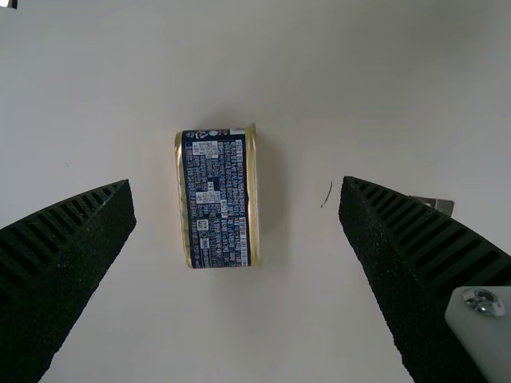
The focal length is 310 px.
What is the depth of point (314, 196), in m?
0.261
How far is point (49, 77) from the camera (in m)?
0.218
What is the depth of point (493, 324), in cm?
5.8
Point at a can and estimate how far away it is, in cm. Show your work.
Pixel: (215, 159)
Opposite edges: (215, 130), (220, 266)
Span in pixels = √((220 − 215)² + (266 − 130)²) = 136 px
Real span ≈ 8.8 cm
Distance = focal length × real span / span in pixels = 310 × 8.8 / 136 = 20.1 cm
